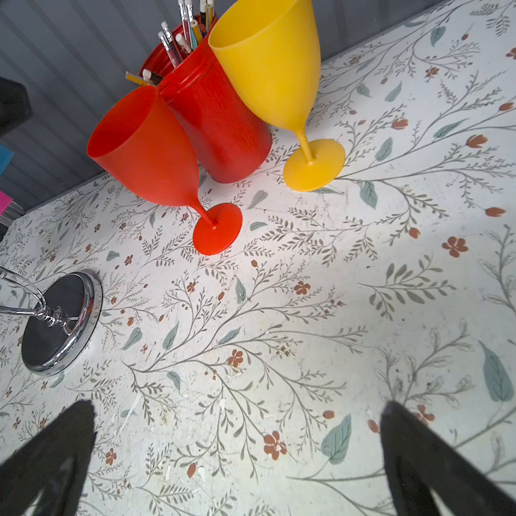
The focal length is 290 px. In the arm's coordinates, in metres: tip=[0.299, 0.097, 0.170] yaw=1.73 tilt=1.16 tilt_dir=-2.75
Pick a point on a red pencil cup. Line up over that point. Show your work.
Red pencil cup: at (230, 136)
Going straight down, the gripper lands at: (336, 449)
Error right in the picture ≈ -0.051 m
Error up in the picture ≈ 0.299 m
Picture right, in the arm's axes = (cos(yaw), sin(yaw)) = (cos(1.73), sin(1.73)) = (-0.159, 0.987)
Picture up, in the arm's axes = (-sin(yaw), cos(yaw)) = (-0.987, -0.159)
Move = error right × picture right + error up × picture up = -0.051 × (-0.159, 0.987) + 0.299 × (-0.987, -0.159) = (-0.287, -0.098) m
New position = tip + move = (0.299, 0.097) + (-0.287, -0.098) = (0.012, -0.001) m
Distance to move = √((-0.287)² + (-0.098)²) = 0.303 m
Already lined up (within 0.02 m)? 0.303 ≥ 0.02, so no
